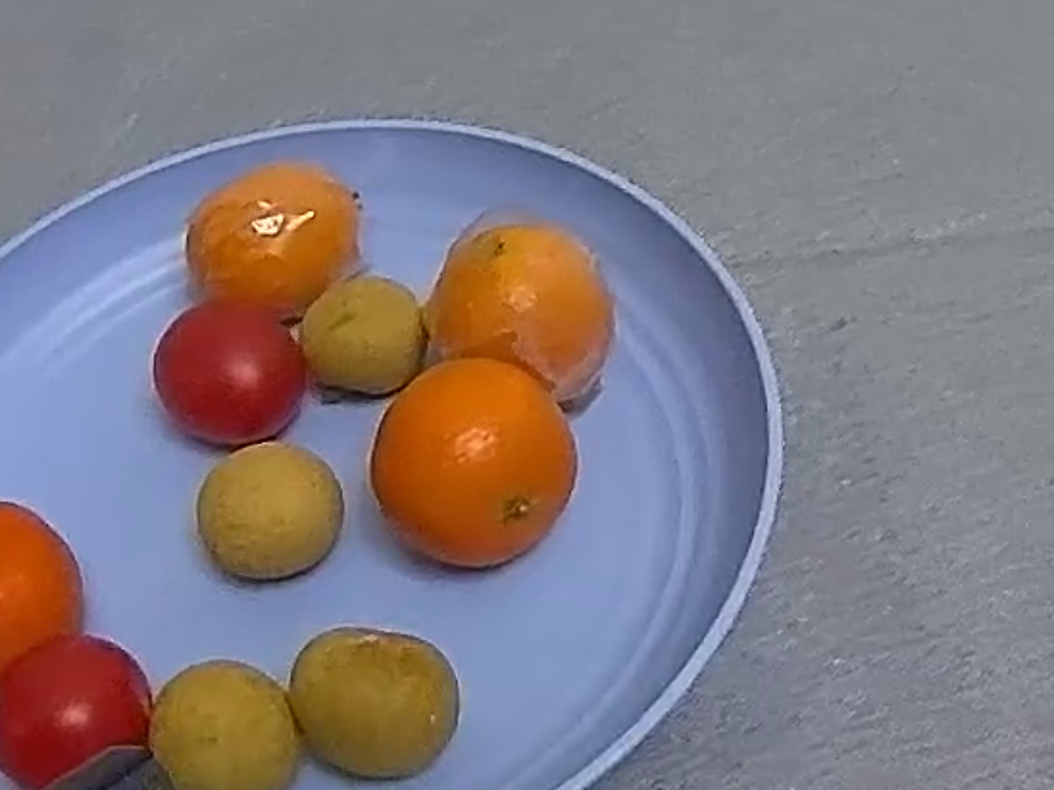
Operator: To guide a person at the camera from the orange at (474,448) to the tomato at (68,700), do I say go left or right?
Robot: left
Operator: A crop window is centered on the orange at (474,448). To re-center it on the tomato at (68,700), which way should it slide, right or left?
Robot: left
